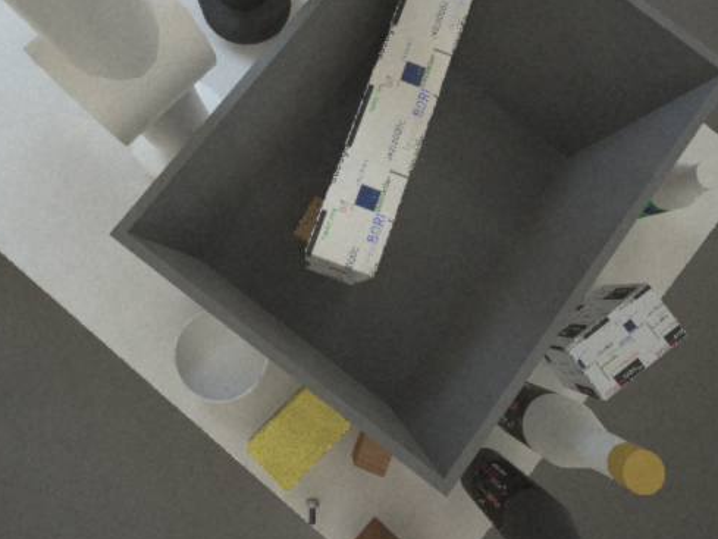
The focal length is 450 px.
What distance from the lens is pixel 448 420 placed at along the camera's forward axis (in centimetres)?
37.9

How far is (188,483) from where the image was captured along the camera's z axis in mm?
1199

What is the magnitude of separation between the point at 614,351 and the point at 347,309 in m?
0.289

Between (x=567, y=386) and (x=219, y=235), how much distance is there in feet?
1.482

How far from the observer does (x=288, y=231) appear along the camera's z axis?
1.769ft

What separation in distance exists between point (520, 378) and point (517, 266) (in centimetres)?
17.3

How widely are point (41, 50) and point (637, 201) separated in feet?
1.457

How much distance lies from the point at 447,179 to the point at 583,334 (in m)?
0.231

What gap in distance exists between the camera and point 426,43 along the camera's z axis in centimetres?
37.2

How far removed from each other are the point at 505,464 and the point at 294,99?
17.25 inches

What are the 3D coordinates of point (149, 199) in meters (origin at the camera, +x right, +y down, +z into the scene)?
(-0.151, -0.050, 0.313)

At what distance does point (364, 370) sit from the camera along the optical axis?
53.9 centimetres

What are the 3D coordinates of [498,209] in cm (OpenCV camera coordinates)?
(17.2, -7.5, 57.0)

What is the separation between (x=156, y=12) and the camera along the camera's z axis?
0.306 m

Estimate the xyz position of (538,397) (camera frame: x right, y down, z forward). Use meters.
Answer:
(0.169, 0.121, 0.444)

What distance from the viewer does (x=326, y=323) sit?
537mm

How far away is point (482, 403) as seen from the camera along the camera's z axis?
35.0cm

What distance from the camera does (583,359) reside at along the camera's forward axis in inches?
19.36
